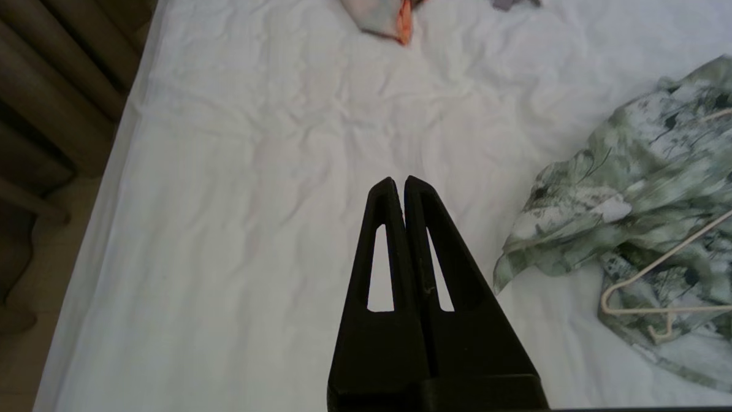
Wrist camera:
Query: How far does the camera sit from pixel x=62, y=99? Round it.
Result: 43 inches
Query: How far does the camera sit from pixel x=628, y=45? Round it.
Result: 23 inches
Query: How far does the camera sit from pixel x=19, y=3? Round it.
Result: 39 inches
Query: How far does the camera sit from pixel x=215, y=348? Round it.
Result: 17 inches
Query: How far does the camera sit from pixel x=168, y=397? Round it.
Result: 17 inches
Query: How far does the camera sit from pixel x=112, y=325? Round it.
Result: 18 inches
